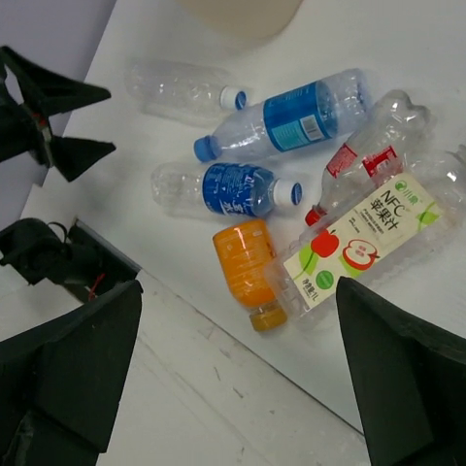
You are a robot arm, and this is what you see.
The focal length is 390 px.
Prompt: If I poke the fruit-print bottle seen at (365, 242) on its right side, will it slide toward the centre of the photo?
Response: yes

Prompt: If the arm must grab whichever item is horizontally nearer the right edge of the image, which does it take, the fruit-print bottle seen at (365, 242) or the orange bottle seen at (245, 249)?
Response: the fruit-print bottle

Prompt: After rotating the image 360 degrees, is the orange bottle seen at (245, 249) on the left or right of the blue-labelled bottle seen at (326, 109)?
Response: left

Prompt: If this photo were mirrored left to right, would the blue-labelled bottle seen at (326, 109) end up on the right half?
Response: no

